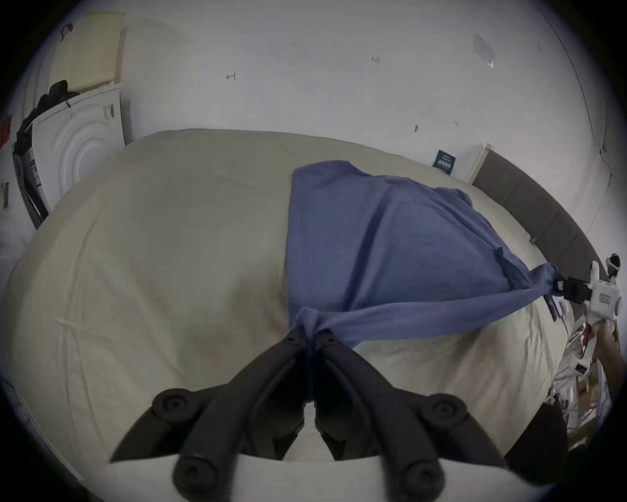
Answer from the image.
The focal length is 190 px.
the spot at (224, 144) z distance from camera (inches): 20
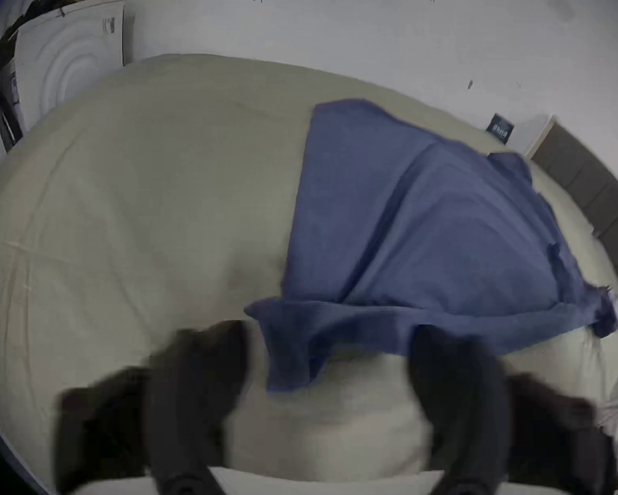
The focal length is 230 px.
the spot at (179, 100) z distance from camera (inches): 12
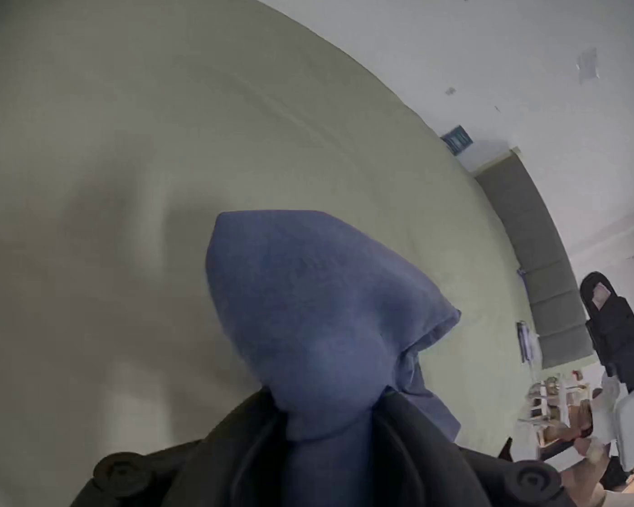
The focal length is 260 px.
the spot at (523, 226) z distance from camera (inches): 40
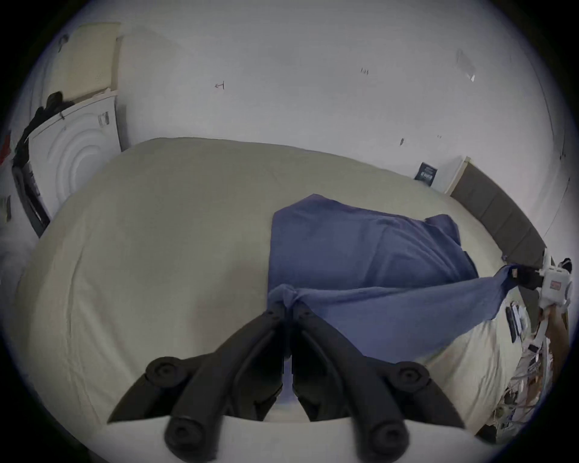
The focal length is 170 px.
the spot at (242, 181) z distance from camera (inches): 16
